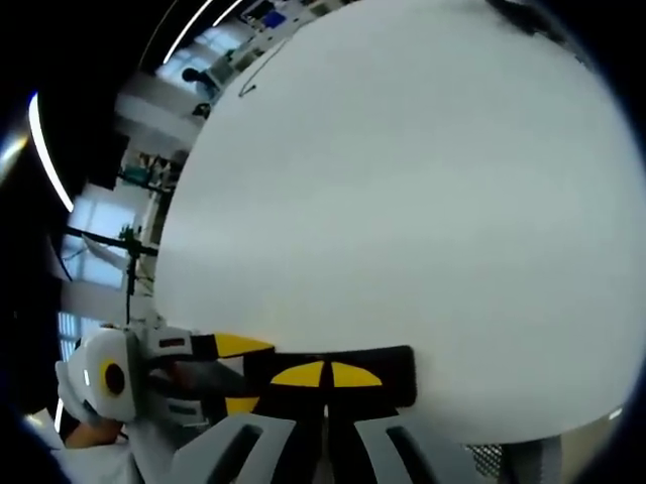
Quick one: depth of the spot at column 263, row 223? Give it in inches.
8.9 inches.

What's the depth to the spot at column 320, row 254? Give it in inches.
6.7 inches.

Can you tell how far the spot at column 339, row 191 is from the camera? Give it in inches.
6.8 inches.

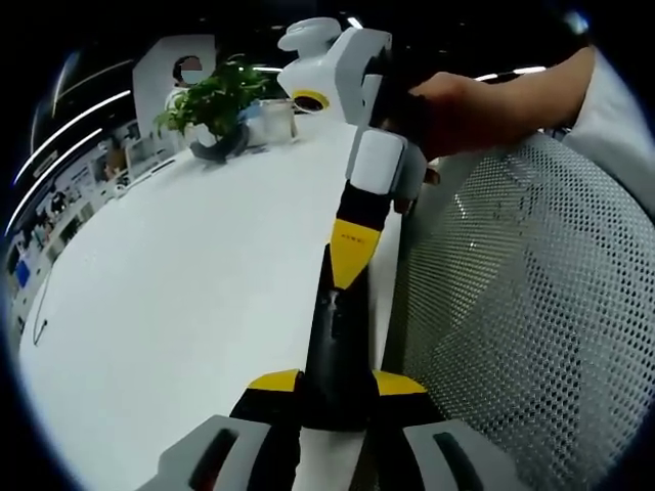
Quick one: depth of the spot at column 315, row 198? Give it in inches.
11.3 inches.

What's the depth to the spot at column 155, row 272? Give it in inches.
7.6 inches.

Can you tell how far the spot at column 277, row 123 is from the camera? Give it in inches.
19.6 inches.

